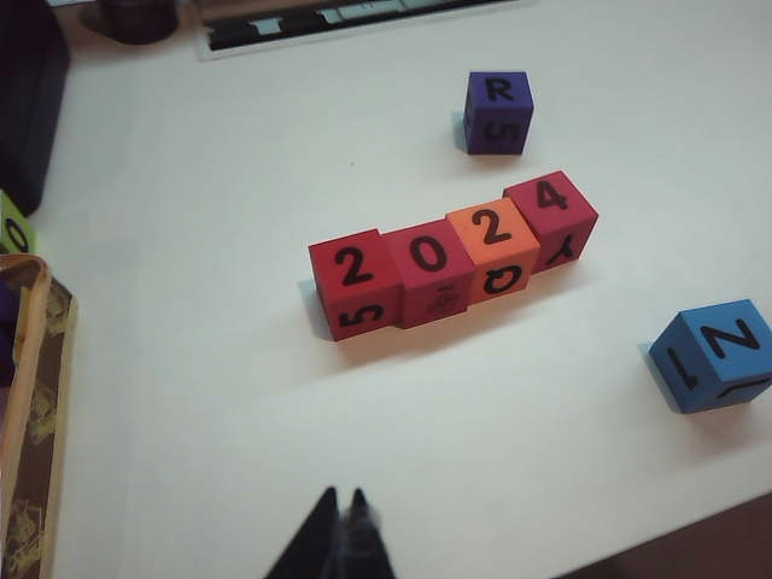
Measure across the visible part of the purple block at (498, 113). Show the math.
Physical size ≈ 6.9 cm
Edge pixels: (498, 72), (498, 153)
Size in pixels = 153 - 72 = 81 px
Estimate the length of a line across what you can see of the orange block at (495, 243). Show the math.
Physical size ≈ 6.8 cm
Edge pixels: (485, 204), (509, 292)
Size in pixels = √((509 - 485)² + (292 - 204)²) = 91 px
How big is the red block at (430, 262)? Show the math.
Physical size ≈ 6.9 cm
Edge pixels: (423, 224), (440, 318)
Size in pixels = √((440 - 423)² + (318 - 224)²) = 96 px
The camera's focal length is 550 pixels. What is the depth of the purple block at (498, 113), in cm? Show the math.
Depth = focal length × physical size / size in pixels = 550 × 6.9 / 81 = 46.9 cm
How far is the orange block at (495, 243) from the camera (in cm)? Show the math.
Depth = focal length × physical size / size in pixels = 550 × 6.8 / 91 = 41.1 cm
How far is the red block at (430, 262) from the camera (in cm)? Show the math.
Depth = focal length × physical size / size in pixels = 550 × 6.9 / 96 = 39.5 cm
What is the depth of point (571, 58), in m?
0.59
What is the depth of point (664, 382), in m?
0.37
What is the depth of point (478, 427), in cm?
35.4
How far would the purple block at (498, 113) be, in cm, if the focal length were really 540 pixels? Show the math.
Depth = focal length × physical size / size in pixels = 540 × 6.9 / 81 = 46.0 cm
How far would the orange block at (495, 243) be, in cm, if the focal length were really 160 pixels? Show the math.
Depth = focal length × physical size / size in pixels = 160 × 6.8 / 91 = 12.0 cm
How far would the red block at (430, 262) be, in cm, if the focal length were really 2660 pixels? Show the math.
Depth = focal length × physical size / size in pixels = 2660 × 6.9 / 96 = 191.2 cm
